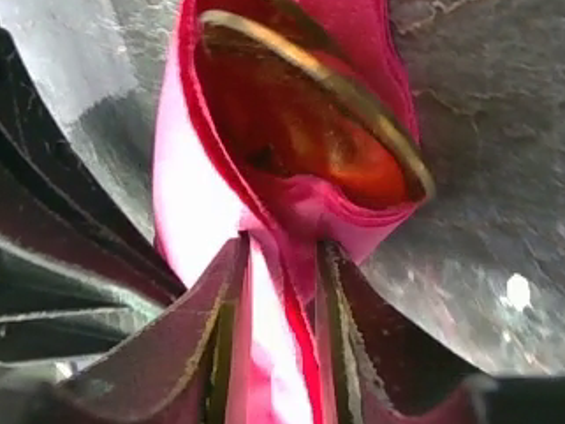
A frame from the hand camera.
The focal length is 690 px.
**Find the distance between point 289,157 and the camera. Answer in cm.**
That's 13.1 cm.

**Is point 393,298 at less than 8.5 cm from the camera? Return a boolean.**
False

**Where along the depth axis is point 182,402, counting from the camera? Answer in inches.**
Looks like 3.0 in.

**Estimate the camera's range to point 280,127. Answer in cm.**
Around 12.8 cm.

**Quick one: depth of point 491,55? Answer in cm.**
That's 9.2 cm.

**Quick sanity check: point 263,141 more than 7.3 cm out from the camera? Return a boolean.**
True

